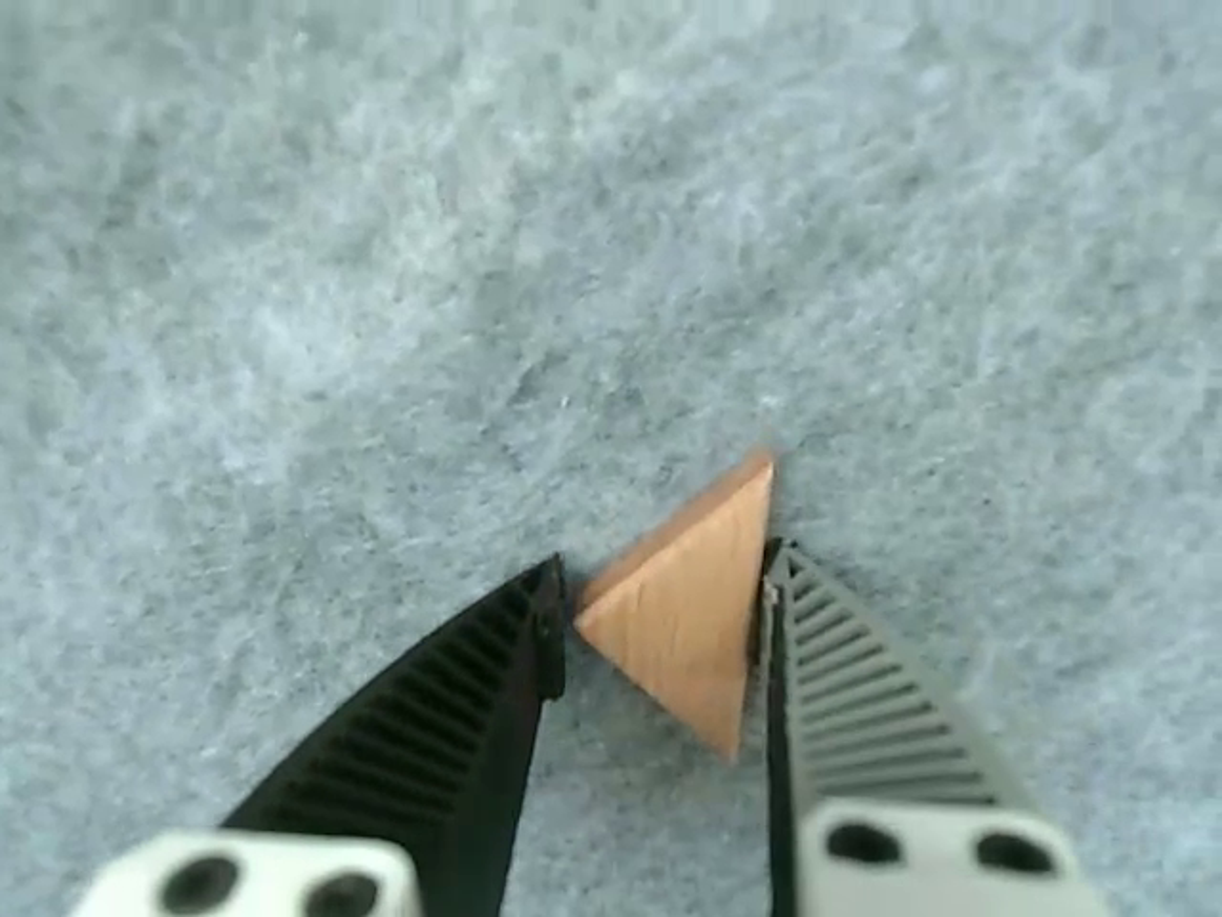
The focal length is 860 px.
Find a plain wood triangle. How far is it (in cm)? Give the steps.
Pixel: (669, 606)
Endpoints: (590, 584), (752, 604)
Span in pixels = √((752 - 590)² + (604 - 584)²) = 163 px
True span ≈ 2.2 cm
Distance from the camera = focal length · true span / span in pixels = 860 · 2.2 / 163 = 11.6 cm
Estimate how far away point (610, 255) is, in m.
0.096
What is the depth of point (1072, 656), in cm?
13.2
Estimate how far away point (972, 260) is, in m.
0.100
